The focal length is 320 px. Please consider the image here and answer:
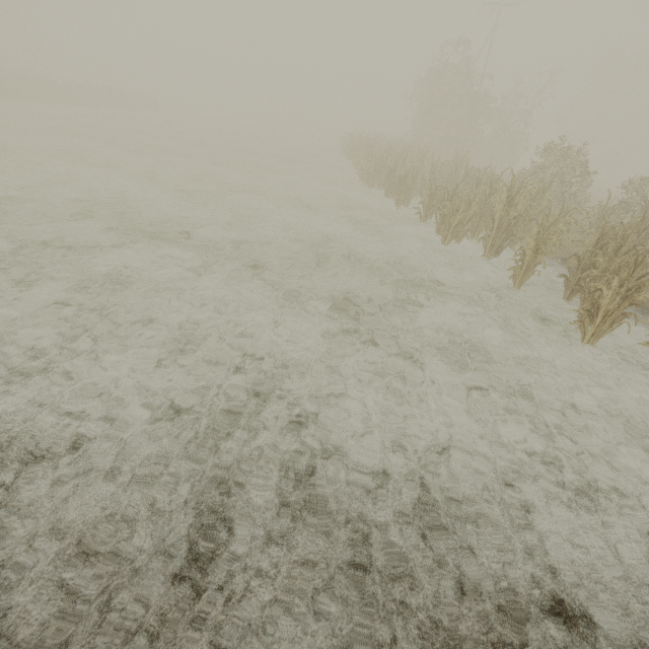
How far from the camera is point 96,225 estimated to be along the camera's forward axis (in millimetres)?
6699

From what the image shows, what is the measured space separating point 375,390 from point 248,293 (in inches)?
103

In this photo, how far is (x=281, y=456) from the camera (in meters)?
2.78

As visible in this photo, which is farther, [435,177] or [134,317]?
[435,177]

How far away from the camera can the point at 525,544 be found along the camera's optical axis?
2.45 meters

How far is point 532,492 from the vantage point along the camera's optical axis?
283cm

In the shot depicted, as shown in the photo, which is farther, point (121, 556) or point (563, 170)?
point (563, 170)

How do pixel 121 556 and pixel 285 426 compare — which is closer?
pixel 121 556

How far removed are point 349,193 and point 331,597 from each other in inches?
548

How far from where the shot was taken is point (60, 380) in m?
3.14

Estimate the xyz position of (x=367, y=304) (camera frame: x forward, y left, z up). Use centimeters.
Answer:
(538, -71, 33)

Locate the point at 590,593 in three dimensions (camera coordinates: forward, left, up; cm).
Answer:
(223, -183, -185)

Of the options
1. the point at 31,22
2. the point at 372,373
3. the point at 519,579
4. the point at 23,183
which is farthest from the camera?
the point at 31,22

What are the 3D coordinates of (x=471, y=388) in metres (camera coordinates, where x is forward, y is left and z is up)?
(3.91, -1.76, -0.78)

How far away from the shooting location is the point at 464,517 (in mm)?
2557

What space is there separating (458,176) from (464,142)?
15390 mm

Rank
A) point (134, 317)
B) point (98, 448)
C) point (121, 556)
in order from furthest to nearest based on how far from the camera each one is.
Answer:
point (134, 317) → point (98, 448) → point (121, 556)

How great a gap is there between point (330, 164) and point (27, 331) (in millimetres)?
21064

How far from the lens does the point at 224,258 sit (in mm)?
6203

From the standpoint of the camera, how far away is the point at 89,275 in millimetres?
4945

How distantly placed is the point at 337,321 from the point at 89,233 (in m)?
5.26
